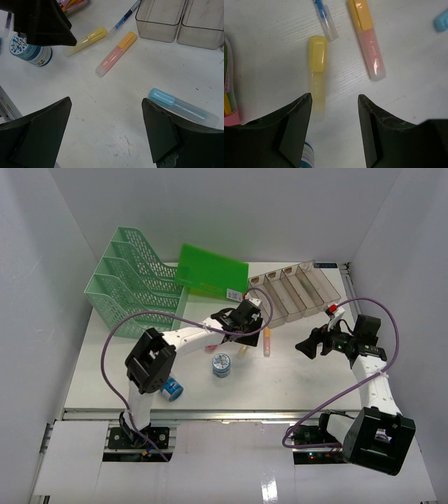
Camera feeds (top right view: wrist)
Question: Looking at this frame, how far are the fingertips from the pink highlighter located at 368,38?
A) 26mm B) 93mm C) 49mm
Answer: B

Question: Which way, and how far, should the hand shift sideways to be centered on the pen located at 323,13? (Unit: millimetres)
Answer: left: 16mm

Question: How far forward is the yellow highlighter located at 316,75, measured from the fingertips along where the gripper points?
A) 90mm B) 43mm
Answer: B

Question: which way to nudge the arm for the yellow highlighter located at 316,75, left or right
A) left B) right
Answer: A

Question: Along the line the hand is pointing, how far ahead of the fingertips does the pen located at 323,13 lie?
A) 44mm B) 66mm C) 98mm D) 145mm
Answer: C

